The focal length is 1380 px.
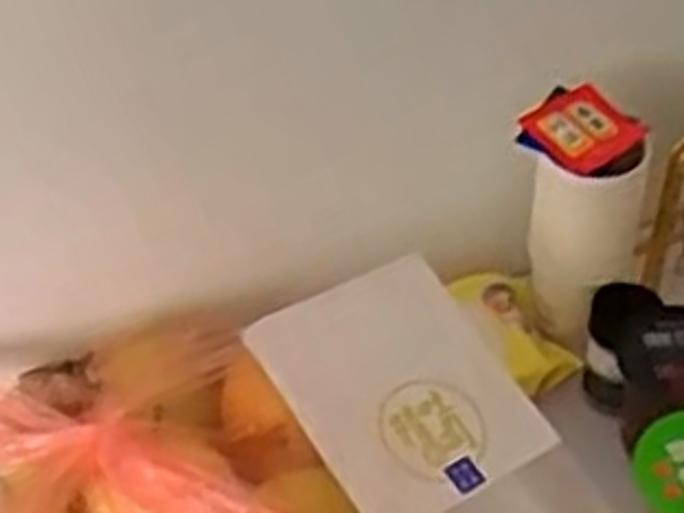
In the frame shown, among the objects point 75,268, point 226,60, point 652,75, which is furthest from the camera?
point 652,75

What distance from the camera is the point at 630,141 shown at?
88.5 cm

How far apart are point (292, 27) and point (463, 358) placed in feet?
0.72

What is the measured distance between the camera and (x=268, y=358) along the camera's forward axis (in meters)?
0.81

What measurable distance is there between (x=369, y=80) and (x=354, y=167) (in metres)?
0.07

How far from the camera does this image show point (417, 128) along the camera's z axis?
914 millimetres

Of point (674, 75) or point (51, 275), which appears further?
point (674, 75)

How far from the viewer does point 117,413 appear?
83.0 cm

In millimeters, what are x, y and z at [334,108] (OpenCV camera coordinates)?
(-4, -93, 871)

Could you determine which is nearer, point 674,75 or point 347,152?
point 347,152

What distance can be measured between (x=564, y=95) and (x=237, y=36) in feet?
0.78

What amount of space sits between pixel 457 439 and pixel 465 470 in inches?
0.80

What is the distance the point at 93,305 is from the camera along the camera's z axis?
910 mm

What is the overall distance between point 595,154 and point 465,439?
21.1cm

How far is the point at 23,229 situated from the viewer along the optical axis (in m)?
0.85

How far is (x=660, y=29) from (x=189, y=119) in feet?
1.18

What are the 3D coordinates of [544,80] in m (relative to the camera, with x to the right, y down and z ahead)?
(0.138, -0.120, 0.935)

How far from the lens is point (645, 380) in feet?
2.86

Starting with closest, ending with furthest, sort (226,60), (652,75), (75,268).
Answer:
1. (226,60)
2. (75,268)
3. (652,75)

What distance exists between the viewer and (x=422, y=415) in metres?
0.80

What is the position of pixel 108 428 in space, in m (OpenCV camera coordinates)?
(-0.137, 0.101, 0.817)

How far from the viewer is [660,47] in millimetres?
992
